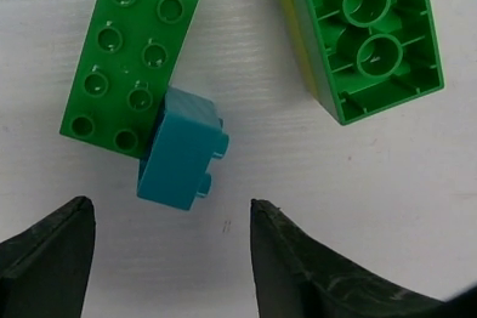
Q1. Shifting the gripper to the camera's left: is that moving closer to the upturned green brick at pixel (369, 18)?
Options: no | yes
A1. no

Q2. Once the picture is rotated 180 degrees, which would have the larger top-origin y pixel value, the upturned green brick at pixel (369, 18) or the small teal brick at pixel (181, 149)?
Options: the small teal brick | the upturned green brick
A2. the upturned green brick

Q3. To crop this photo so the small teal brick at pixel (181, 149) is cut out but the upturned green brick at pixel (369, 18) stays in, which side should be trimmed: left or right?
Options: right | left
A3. left

